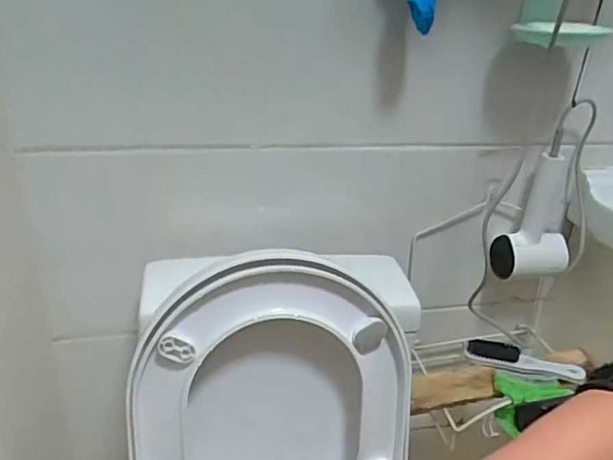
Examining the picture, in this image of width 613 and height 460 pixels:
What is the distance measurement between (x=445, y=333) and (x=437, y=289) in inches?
3.99

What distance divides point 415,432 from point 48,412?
714 millimetres

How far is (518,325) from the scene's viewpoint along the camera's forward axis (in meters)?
1.019

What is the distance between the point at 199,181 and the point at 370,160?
246 millimetres

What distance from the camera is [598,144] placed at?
0.849 metres

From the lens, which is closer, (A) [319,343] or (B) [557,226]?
(A) [319,343]

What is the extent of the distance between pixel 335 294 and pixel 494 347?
427 mm

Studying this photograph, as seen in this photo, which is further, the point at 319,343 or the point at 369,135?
the point at 369,135

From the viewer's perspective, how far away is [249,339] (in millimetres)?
596

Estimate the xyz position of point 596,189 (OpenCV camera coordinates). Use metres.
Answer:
(0.468, -0.066, 0.864)

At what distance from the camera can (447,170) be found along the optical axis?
0.818m

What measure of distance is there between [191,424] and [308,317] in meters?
0.183

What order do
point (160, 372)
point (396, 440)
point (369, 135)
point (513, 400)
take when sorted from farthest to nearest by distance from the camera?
point (369, 135), point (513, 400), point (396, 440), point (160, 372)

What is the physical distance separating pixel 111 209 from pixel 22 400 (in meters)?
0.362

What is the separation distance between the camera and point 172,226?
741mm

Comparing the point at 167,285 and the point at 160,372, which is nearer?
the point at 160,372

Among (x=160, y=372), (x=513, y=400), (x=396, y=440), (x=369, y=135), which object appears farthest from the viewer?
(x=369, y=135)

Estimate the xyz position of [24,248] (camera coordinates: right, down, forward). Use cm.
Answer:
(-38.6, 2.6, 73.5)

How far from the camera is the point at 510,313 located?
3.309 feet

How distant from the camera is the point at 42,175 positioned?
2.234 feet

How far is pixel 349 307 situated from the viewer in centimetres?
61.4

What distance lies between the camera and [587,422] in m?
0.281

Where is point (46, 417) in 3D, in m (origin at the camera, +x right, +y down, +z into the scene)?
(-0.420, 0.303, 0.864)
